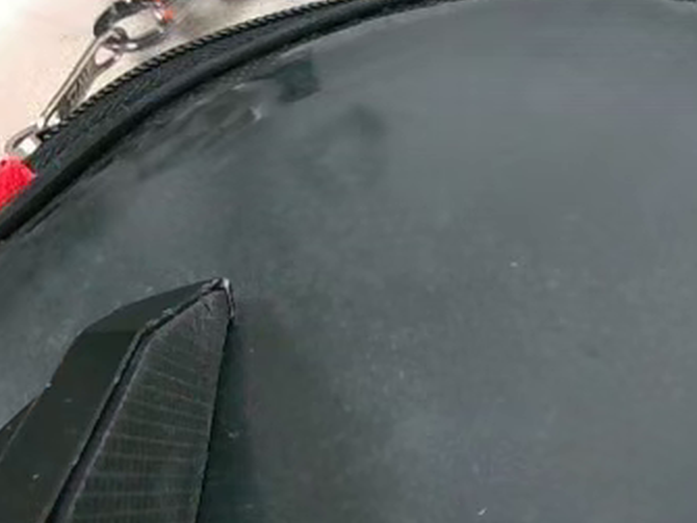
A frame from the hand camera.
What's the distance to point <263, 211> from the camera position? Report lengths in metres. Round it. 0.12 metres.
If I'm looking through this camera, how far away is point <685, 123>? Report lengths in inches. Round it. 5 inches.
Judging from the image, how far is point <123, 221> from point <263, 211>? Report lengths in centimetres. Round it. 2 centimetres.
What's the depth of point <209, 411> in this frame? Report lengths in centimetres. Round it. 10 centimetres.
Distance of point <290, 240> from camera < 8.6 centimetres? No.
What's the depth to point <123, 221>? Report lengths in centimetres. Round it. 11 centimetres.
